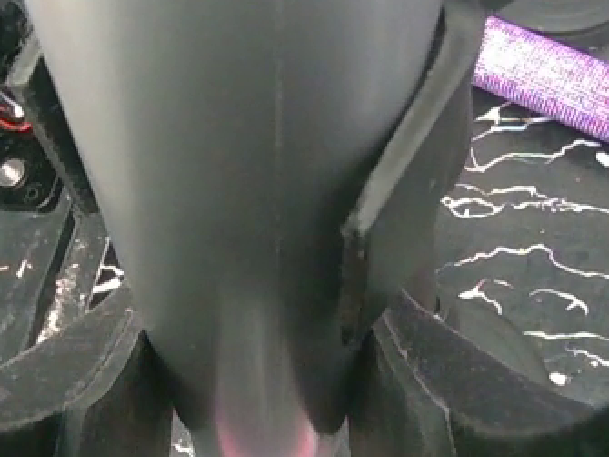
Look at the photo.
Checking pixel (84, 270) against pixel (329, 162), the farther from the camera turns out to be pixel (84, 270).
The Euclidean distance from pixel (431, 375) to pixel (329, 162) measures 0.030m.
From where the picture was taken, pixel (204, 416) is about 0.112m away.
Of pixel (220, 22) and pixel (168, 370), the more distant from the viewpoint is pixel (168, 370).
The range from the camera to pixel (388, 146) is 0.073m.
